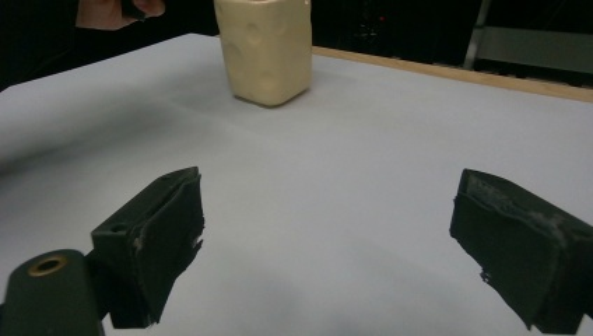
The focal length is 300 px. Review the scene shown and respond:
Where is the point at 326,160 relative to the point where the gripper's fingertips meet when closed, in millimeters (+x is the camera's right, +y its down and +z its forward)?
(18, -16, 153)

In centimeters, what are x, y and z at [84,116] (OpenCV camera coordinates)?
(-25.0, -6.2, 35.8)

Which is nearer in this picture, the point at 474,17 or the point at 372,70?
the point at 372,70

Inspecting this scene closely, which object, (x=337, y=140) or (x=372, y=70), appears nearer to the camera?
(x=337, y=140)

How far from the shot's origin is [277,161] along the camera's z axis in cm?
26.8

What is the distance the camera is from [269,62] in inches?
12.20

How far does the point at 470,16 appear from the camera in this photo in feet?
4.58

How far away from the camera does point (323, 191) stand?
0.23m

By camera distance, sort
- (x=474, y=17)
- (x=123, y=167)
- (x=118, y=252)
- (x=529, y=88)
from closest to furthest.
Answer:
(x=118, y=252), (x=123, y=167), (x=529, y=88), (x=474, y=17)

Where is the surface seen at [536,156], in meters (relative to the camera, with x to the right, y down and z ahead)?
(0.203, -0.011, 0.253)

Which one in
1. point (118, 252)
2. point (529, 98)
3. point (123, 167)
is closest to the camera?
point (118, 252)

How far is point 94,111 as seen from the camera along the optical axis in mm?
370

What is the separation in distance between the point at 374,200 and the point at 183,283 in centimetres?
13.9

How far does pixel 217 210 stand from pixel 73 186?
13.5 cm

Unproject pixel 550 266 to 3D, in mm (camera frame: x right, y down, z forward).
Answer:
(52, 20, 61)

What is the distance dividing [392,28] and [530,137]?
1.64 meters

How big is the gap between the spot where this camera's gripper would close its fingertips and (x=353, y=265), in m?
0.09

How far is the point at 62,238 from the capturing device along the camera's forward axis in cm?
21.0

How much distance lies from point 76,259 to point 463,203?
0.10 metres

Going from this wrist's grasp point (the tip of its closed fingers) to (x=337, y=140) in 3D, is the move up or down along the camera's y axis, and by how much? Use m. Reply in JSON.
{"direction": "up", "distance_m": 0.035}

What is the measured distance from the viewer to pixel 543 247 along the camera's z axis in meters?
0.06

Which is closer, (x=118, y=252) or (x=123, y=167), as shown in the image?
(x=118, y=252)

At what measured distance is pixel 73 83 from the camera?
0.45 m

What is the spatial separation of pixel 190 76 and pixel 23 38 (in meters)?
0.23

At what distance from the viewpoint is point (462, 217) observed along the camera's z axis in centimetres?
8.8

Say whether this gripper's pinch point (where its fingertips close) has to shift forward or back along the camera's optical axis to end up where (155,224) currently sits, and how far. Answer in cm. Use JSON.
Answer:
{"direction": "back", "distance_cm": 4.4}

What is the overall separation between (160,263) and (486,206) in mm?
82
